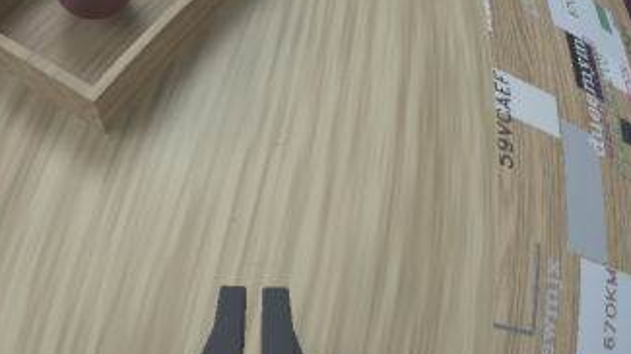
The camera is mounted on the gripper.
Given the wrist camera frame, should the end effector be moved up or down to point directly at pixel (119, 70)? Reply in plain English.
Up, in the camera frame.
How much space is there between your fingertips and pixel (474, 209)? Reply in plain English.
Looks like 0.124 metres.
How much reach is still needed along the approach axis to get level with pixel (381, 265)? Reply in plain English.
About 0.049 metres, forward only.
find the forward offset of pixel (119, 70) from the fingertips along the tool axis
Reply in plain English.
Pixel (119, 70): 0.059 metres.
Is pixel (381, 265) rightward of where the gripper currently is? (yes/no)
Yes.
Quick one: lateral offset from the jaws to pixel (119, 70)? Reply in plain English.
Roughly 0.054 metres left.
